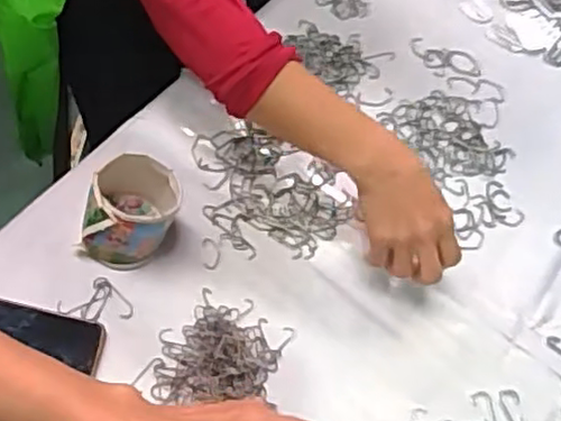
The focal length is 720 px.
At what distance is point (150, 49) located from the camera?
98.3 cm

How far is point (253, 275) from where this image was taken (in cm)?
71.0

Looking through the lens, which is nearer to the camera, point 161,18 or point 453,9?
point 161,18

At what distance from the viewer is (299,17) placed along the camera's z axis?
0.906 metres

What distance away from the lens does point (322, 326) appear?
698 millimetres

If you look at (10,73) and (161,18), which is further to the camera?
(10,73)

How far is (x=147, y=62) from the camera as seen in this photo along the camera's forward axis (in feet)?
3.276

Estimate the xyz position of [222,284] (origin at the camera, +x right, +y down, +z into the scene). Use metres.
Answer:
(-0.059, 0.072, 0.698)

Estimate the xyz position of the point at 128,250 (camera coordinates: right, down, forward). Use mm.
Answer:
(-143, 38, 657)

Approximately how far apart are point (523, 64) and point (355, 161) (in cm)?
37.0

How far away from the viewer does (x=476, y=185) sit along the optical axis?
82.0 cm

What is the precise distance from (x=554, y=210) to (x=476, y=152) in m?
0.097

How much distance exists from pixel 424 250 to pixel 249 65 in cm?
22.7

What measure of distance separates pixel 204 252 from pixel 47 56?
0.394 metres

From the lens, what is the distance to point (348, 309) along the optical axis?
71.4 cm

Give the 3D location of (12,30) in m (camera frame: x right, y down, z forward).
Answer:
(-0.341, -0.230, 0.870)

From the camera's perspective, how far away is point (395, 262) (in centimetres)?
70.1

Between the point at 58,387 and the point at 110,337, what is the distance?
0.259m

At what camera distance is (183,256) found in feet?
2.306

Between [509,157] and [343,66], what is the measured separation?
0.204 metres
